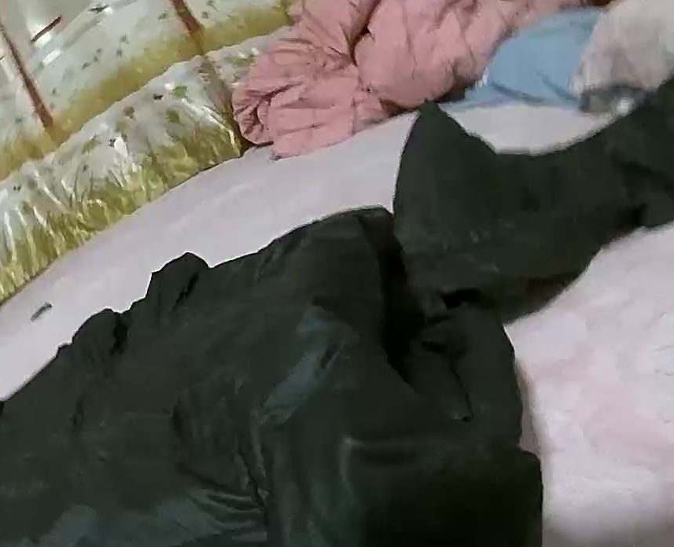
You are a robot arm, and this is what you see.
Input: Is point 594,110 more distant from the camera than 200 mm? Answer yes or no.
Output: Yes
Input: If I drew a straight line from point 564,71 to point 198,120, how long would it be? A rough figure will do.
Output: Approx. 987 mm
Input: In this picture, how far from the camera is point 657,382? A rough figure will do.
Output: Approx. 163 mm
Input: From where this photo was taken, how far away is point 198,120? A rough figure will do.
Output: Approx. 1287 mm
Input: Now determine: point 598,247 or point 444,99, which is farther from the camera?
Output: Point 444,99
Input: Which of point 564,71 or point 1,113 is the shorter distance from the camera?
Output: Point 564,71
